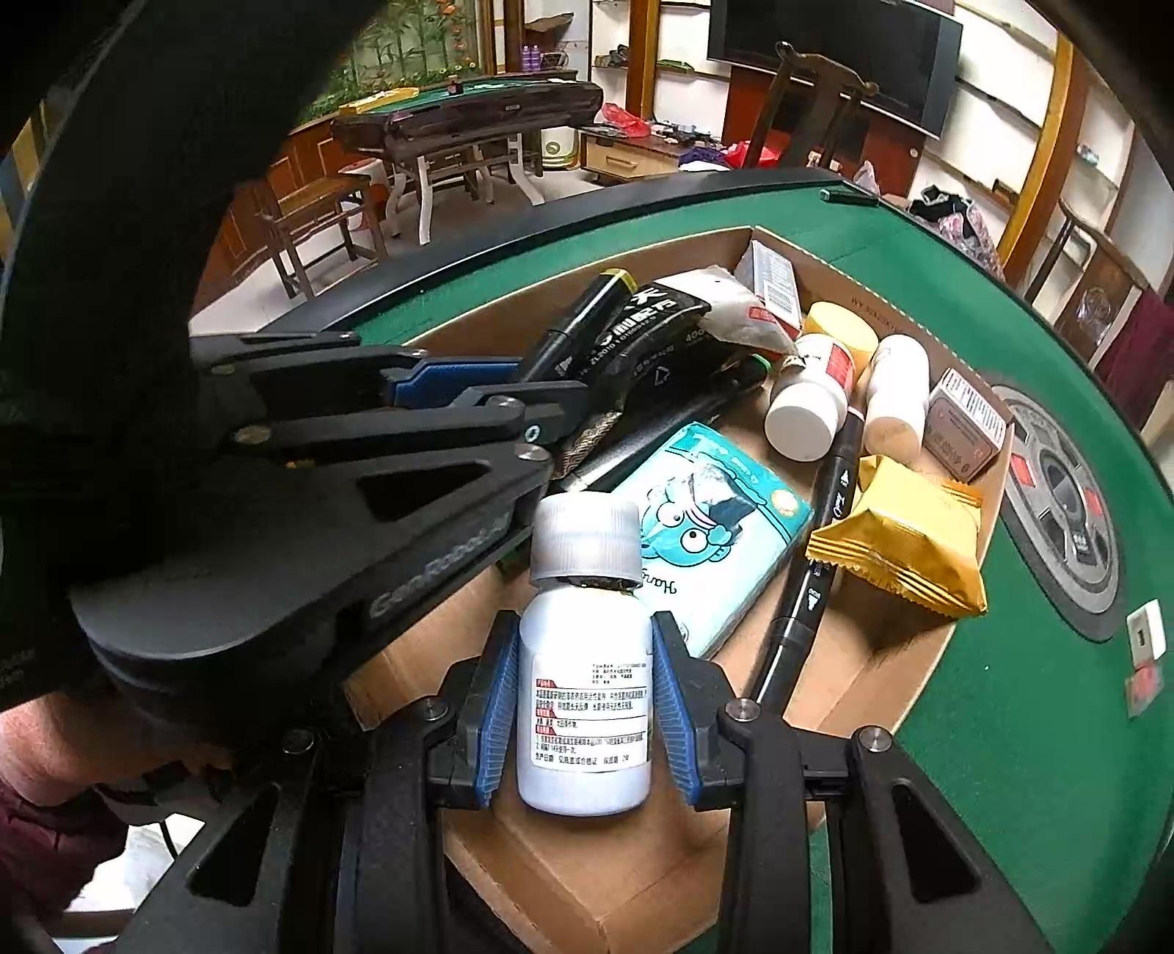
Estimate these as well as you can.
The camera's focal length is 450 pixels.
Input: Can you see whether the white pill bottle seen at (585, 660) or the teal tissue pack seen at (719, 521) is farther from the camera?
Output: The teal tissue pack.
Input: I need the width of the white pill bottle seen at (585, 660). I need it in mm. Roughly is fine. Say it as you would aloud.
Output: Thirty-one millimetres.
